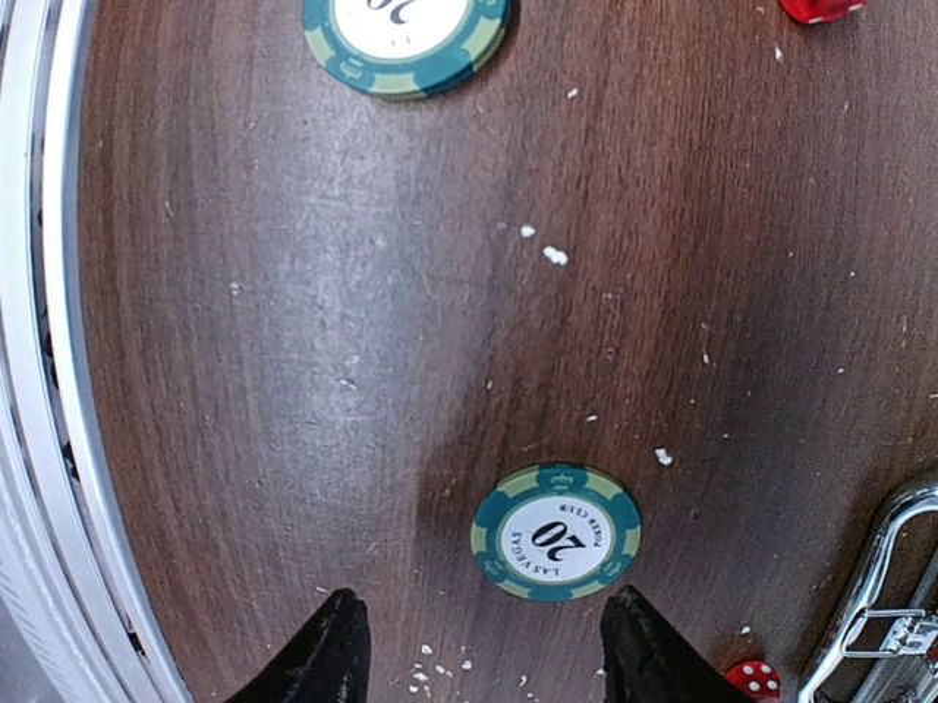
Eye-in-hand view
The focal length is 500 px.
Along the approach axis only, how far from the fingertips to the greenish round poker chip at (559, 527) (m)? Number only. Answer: 0.020
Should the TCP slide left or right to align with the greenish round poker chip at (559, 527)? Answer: right
